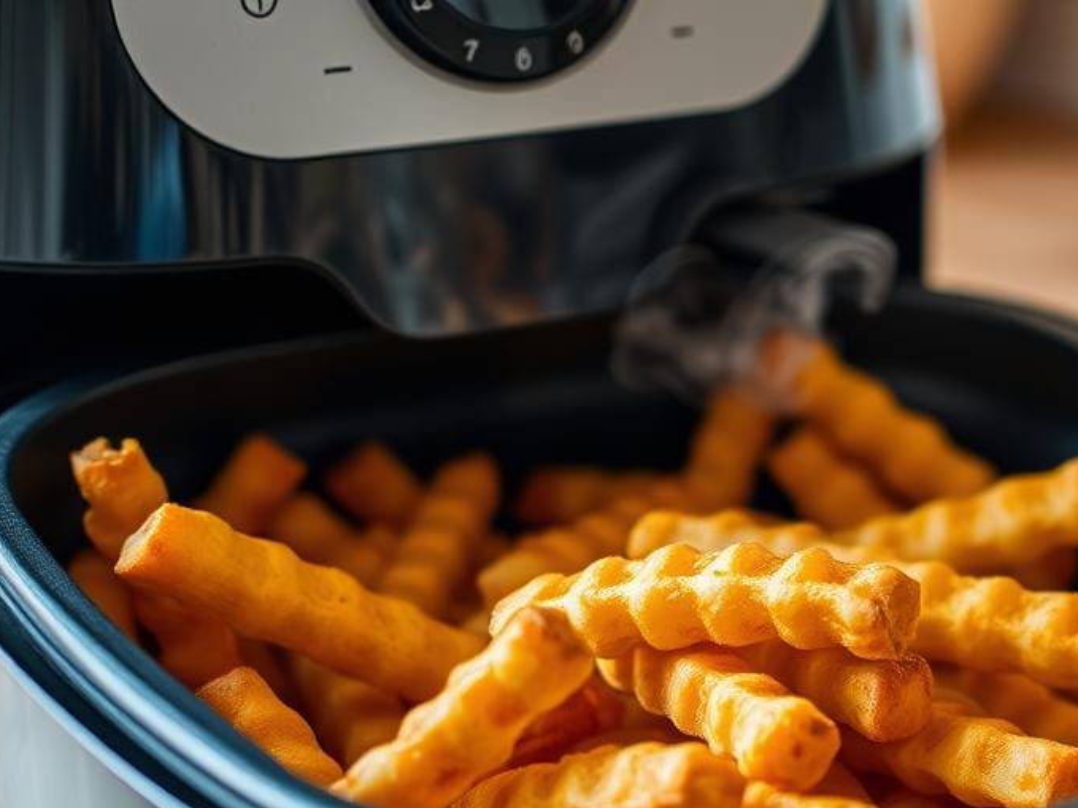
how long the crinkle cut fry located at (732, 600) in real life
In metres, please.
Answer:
0.062 m
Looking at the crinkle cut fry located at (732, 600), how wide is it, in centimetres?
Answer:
1.4 cm
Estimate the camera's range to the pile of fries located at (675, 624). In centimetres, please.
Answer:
54.2 cm
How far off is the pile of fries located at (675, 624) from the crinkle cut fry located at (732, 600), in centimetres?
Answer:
0.9 cm
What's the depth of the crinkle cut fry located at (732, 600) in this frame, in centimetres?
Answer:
54.0 cm
